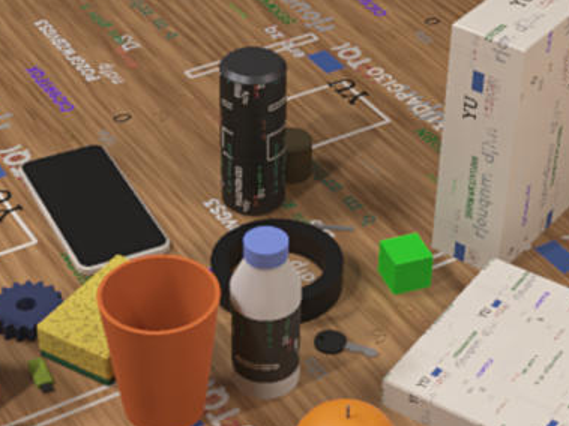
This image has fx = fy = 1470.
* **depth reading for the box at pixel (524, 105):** 1.057 meters
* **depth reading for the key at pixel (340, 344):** 1.076 meters
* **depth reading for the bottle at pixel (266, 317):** 0.989 meters
